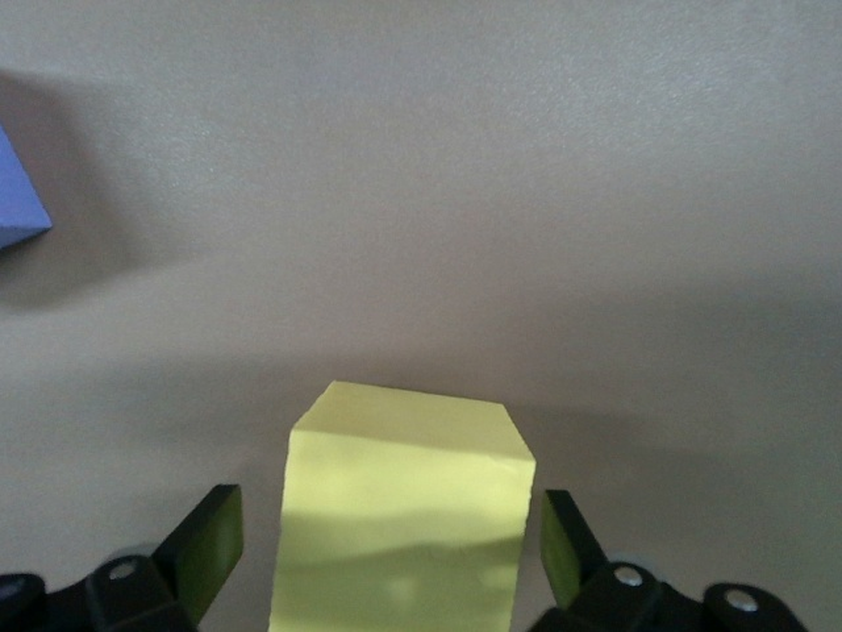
The up/down offset of the purple block at pixel column 24, row 217 from the tool axis, in the end effector's frame, is 96 mm up.
In the left-right direction, the yellow block at pixel column 408, row 483 is displaced from the claw by 6 mm right.
The along-axis distance from the fingertips to the purple block at pixel column 24, row 217 works out to 8 mm.
In the gripper's camera frame, the direction toward the yellow block at pixel column 408, row 483 is up.
